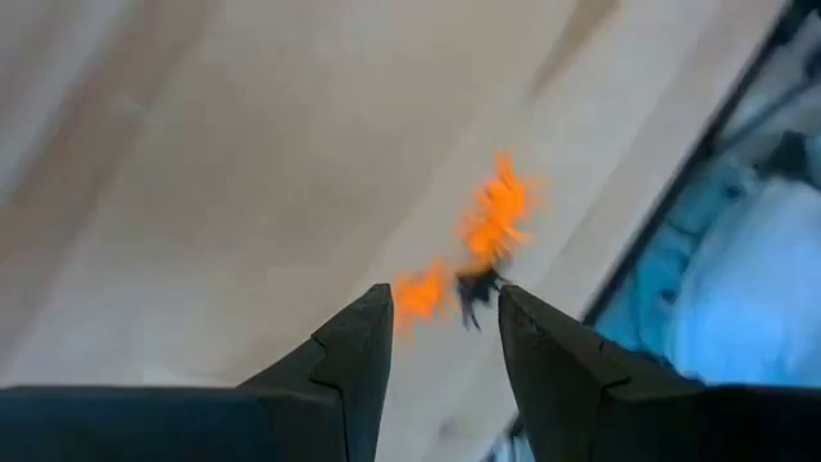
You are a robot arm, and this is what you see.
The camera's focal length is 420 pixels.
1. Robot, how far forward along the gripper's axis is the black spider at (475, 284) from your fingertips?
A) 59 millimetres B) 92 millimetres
A
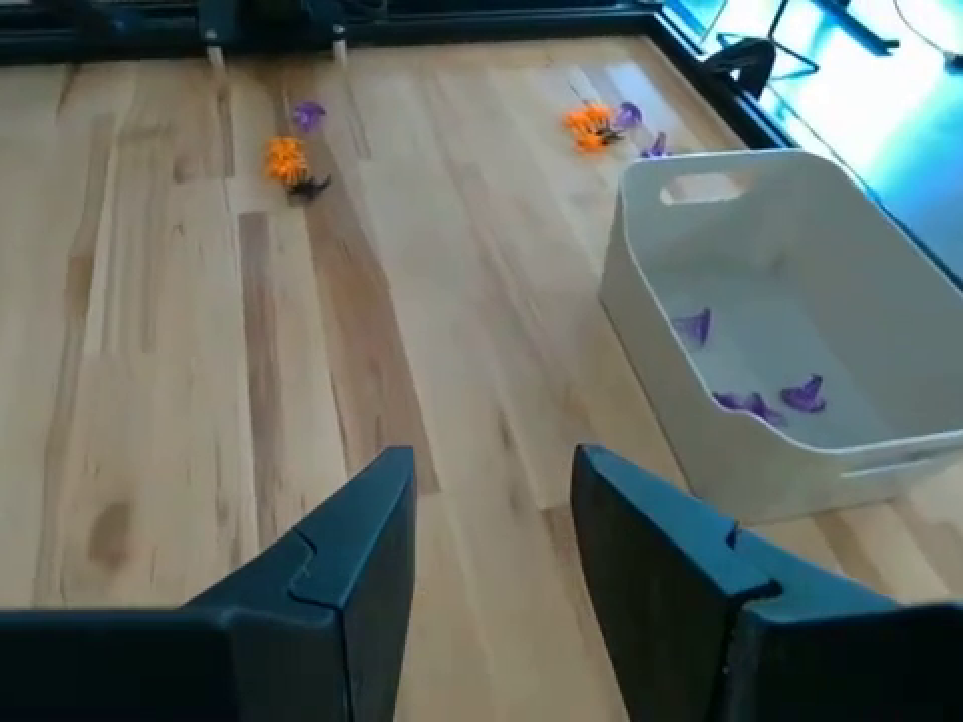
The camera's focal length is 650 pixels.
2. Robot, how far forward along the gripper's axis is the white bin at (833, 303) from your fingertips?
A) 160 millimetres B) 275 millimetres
B
